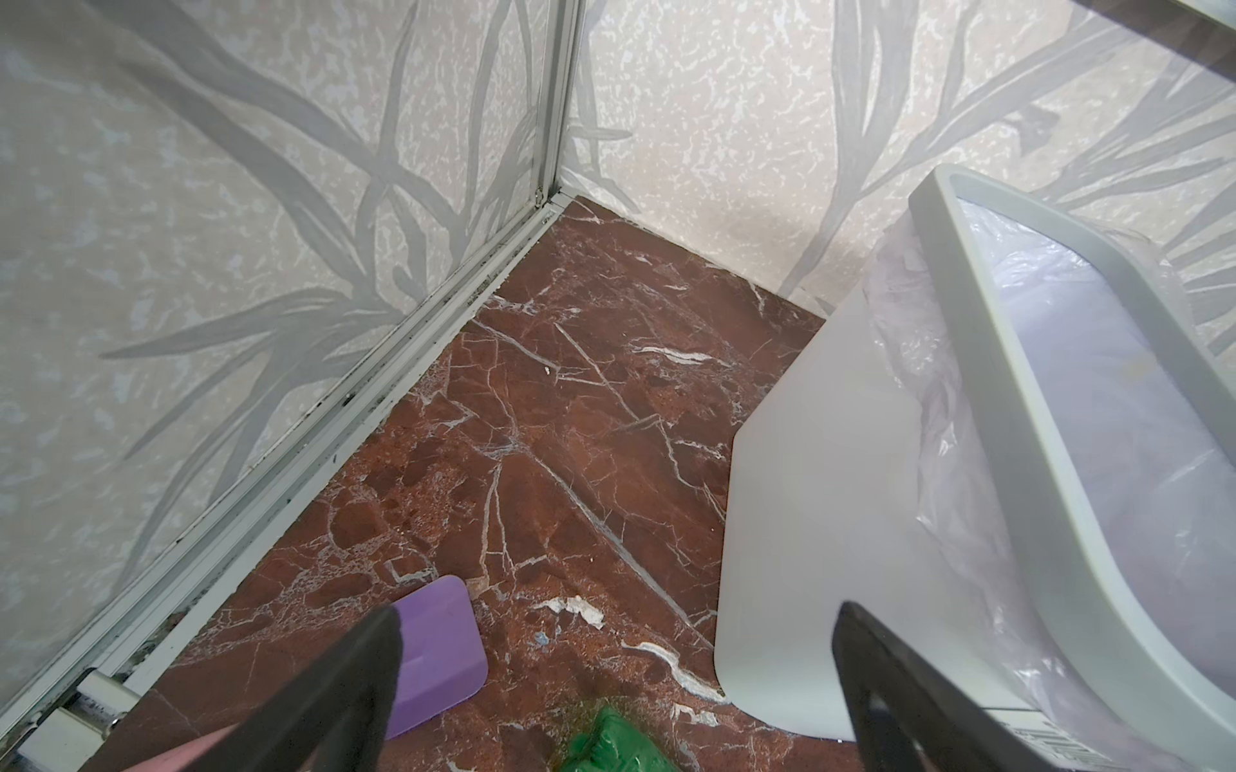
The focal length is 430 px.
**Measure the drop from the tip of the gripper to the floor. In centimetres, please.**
Around 26.1 cm

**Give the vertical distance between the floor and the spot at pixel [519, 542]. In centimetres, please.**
Around 0.0 cm

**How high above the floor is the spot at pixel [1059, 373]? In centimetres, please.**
Around 22.3 cm

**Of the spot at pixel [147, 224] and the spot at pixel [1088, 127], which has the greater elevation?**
The spot at pixel [1088, 127]

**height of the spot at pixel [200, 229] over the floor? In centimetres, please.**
Around 14.6 cm

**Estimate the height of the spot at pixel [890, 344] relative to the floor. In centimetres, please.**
Around 23.7 cm

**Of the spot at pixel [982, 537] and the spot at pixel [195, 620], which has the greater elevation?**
The spot at pixel [982, 537]

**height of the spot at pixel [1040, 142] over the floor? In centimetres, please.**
Around 25.5 cm

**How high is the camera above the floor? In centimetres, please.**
Around 36.4 cm

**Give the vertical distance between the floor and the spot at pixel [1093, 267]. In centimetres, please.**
Around 26.4 cm

